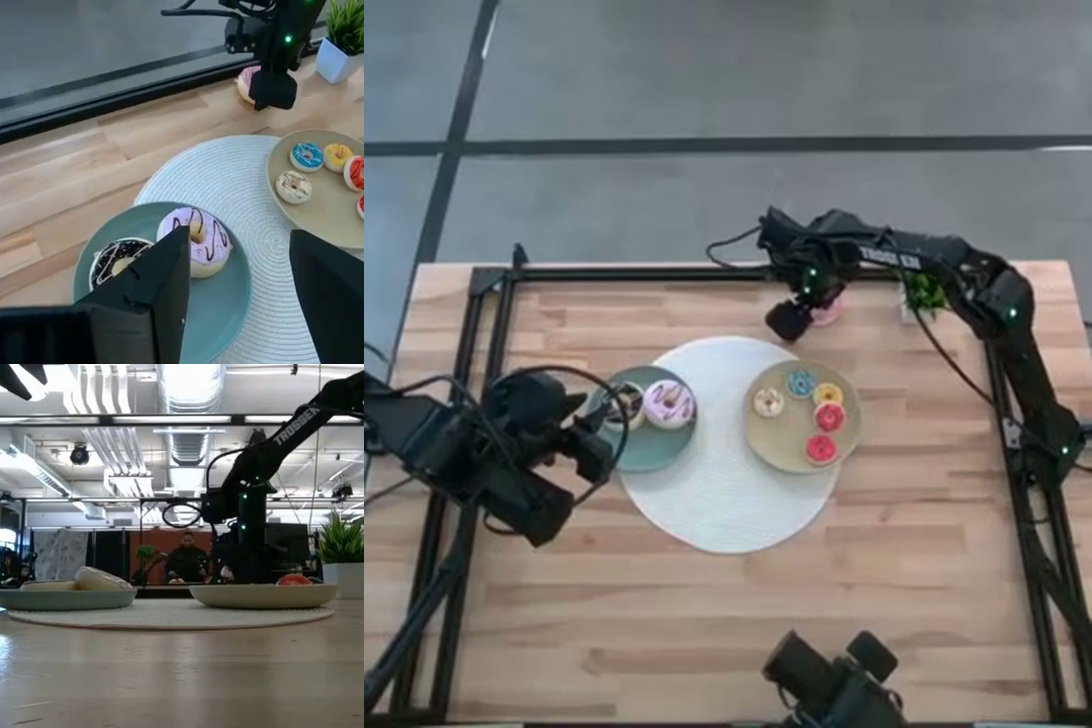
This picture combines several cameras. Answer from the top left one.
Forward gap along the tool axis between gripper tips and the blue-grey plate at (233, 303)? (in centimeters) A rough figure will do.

Around 19 centimeters to go.

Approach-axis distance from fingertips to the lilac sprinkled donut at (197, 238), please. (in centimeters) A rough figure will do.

Roughly 21 centimeters ahead of the tips.

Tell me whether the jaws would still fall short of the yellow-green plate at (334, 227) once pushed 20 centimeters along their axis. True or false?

true

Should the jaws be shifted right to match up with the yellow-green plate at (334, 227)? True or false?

true

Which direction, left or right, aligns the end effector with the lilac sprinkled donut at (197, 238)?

The answer is left.

